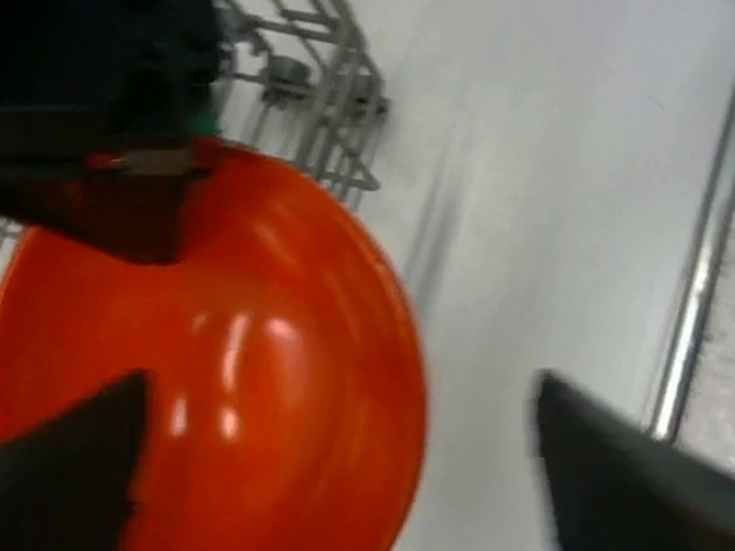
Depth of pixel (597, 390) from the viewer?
About 38.6 centimetres.
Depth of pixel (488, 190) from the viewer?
About 41.8 centimetres.
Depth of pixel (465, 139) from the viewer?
About 42.7 centimetres.
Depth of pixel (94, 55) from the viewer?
About 10.2 centimetres.
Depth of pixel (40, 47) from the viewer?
About 10.0 centimetres.
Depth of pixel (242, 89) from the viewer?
About 46.0 centimetres.
